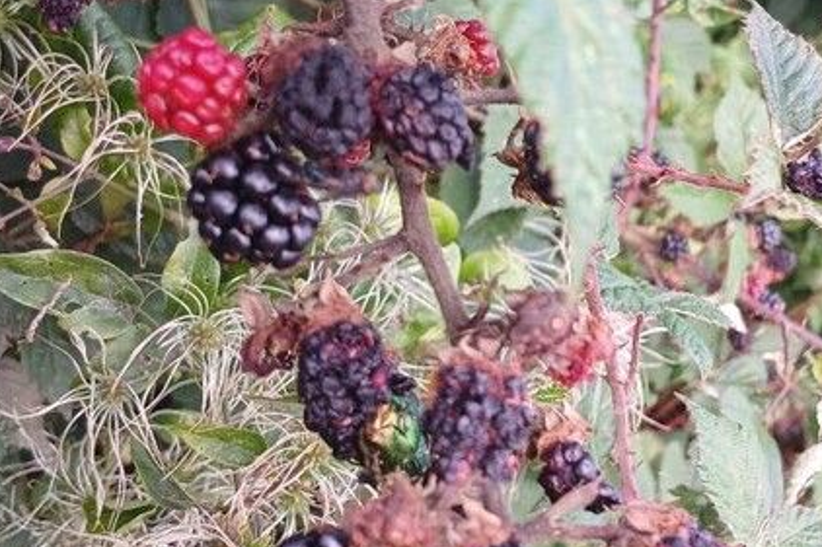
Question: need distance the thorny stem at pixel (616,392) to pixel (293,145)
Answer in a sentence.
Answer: The vector from the thorny stem at pixel (616,392) to pixel (293,145) has a length of 9.6 cm.

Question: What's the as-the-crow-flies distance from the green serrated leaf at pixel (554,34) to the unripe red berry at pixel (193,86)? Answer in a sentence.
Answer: Going straight from the green serrated leaf at pixel (554,34) to the unripe red berry at pixel (193,86) covers 5.8 cm.

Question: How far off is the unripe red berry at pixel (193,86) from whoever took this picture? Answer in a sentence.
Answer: The camera sees the unripe red berry at pixel (193,86) at a depth of 27.7 cm.

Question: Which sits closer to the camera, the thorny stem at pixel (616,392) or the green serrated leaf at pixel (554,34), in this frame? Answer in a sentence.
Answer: Of the thorny stem at pixel (616,392) and the green serrated leaf at pixel (554,34), the shallower in depth is the green serrated leaf.

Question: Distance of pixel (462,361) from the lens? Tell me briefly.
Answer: Looking through the camera, pixel (462,361) is about 27.8 cm away.

